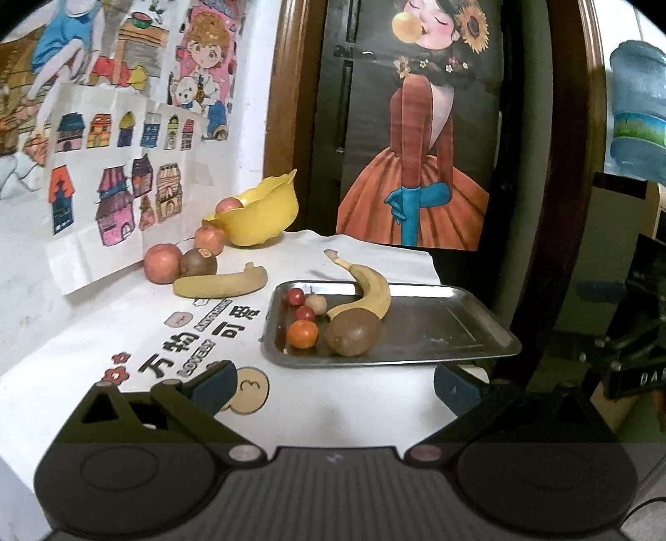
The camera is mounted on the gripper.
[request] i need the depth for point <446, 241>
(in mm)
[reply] 1124
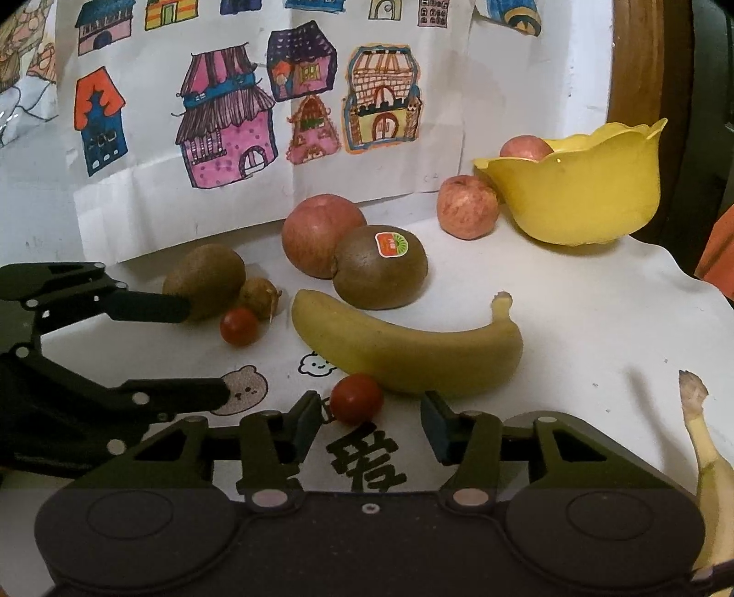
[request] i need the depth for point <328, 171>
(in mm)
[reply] 277
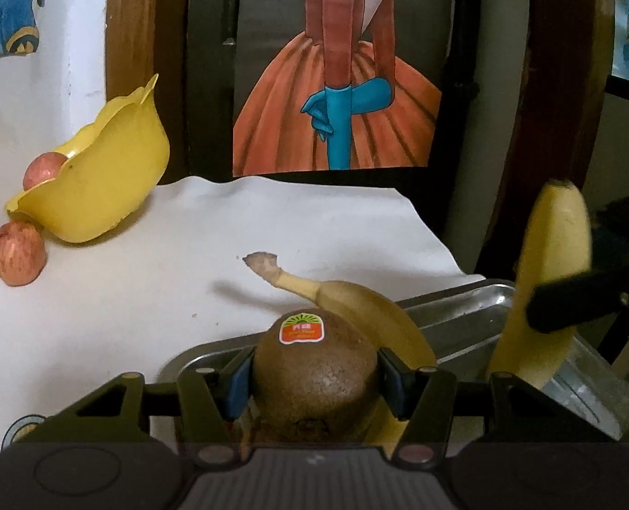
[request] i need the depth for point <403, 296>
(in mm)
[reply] 280
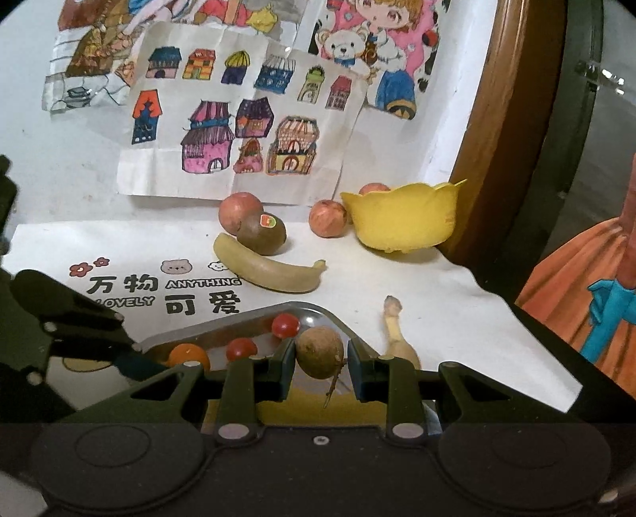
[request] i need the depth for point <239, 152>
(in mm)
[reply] 411
